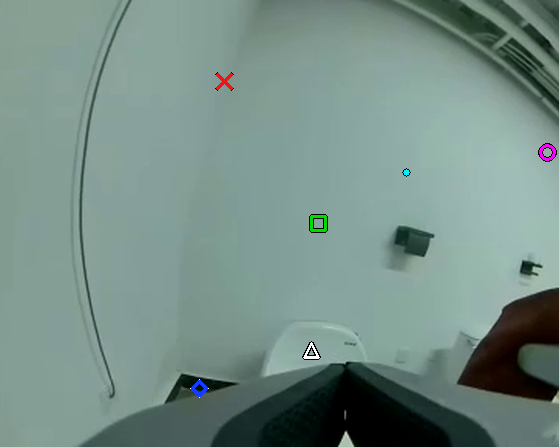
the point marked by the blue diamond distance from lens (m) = 1.120
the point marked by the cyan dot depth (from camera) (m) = 1.076
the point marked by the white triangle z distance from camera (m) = 0.808
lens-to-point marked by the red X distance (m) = 1.089
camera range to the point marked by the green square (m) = 1.102
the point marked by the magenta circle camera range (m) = 1.018
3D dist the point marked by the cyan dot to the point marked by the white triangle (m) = 0.972
